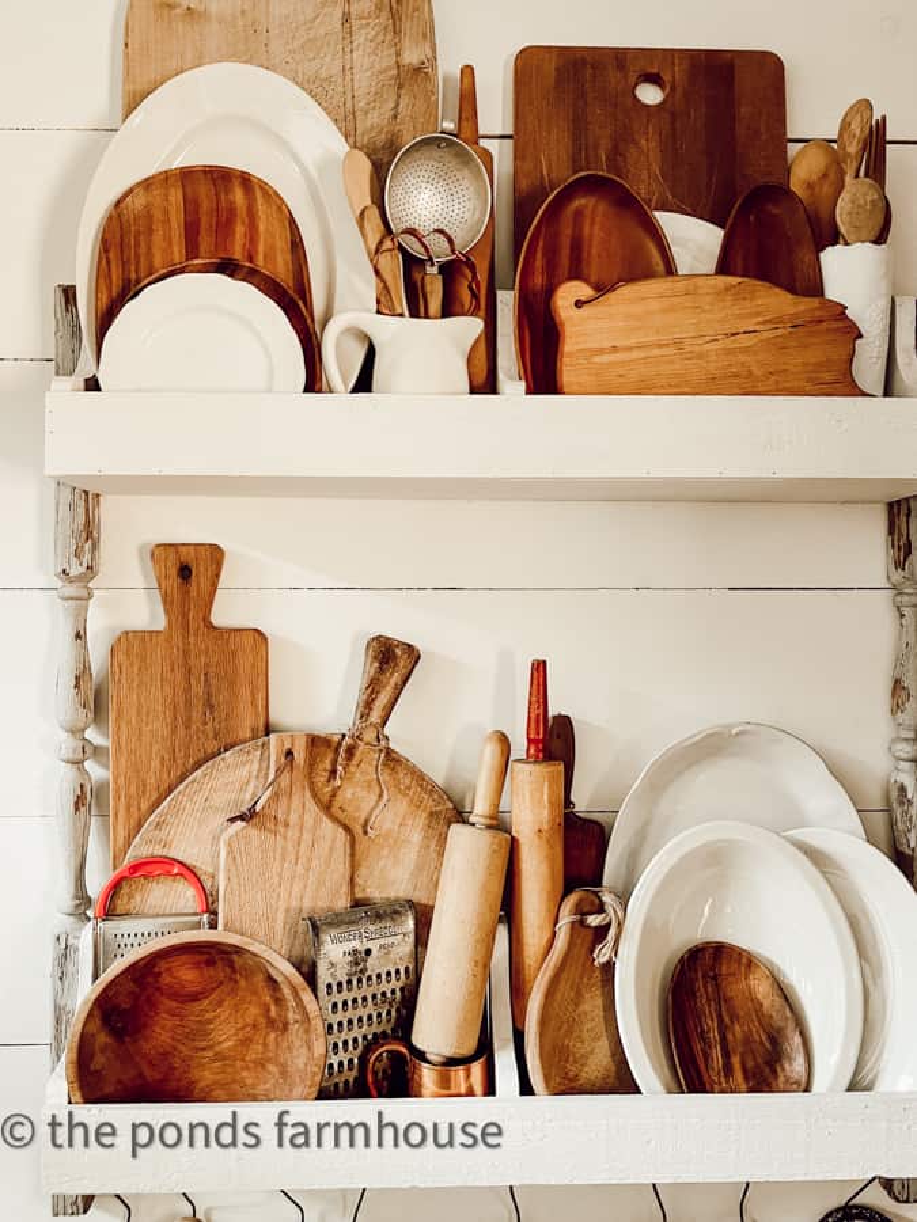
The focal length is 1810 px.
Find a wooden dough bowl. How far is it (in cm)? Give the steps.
Location: (197, 1027)
Endpoints: (69, 1038), (319, 1019)
Apparent size = sqrt((319 - 69)^2 + (1038 - 1019)^2) = 251 px
True size: about 24.6 cm
Distance = focal length * true size / apparent size = 1810 * 24.6 / 251 = 177.4 cm
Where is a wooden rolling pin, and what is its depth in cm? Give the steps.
Location: (534, 849)
Endpoints: (523, 1028), (542, 659)
Apparent size = sqrt((542 - 523)^2 + (1028 - 659)^2) = 369 px
True size: about 37.6 cm
Distance = focal length * true size / apparent size = 1810 * 37.6 / 369 = 184.4 cm
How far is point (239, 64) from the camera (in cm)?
188.6
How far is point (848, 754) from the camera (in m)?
1.98
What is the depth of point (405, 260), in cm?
186.9
